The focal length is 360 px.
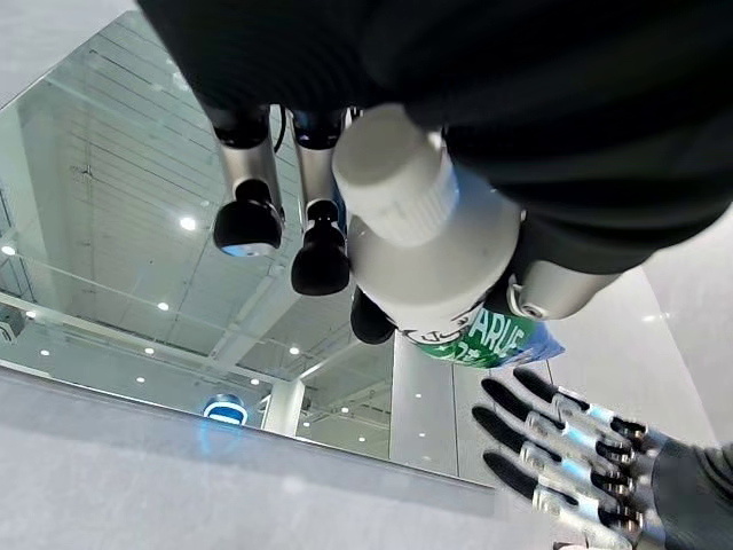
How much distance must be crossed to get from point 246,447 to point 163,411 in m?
0.094

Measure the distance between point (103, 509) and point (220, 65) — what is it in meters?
0.387

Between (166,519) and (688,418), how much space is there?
1045mm

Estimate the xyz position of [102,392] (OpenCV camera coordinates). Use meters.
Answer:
(-0.261, 0.092, 0.343)

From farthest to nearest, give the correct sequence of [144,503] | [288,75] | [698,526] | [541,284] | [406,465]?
[406,465] > [144,503] > [698,526] > [541,284] > [288,75]

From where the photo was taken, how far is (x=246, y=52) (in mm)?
60

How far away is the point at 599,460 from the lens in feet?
0.683

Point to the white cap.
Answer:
(394, 189)

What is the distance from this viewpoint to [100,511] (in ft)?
0.992

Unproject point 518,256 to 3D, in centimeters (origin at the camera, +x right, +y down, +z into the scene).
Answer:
(3.9, -1.1, 9.5)

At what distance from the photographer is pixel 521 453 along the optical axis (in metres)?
0.222

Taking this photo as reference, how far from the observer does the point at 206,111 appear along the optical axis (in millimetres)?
81

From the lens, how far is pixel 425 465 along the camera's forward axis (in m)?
0.510

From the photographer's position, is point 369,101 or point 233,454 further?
point 233,454

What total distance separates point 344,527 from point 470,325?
1.295ft

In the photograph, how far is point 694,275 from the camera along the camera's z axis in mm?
843

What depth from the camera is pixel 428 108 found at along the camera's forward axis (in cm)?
6.0

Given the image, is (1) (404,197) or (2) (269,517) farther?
(2) (269,517)
